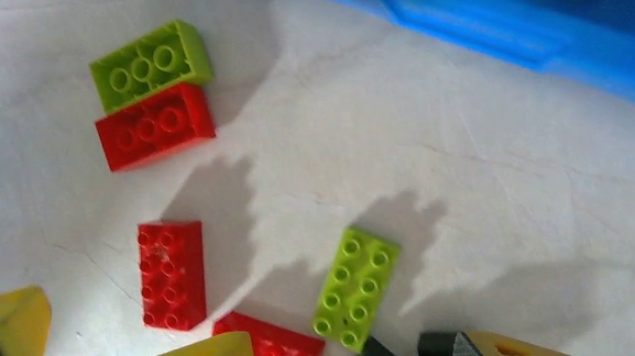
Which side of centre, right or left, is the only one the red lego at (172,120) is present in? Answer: Left
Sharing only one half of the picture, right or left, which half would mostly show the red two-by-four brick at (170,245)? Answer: Left
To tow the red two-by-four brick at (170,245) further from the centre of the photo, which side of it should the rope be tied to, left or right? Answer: Left
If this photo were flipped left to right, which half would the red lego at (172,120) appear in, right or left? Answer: Right
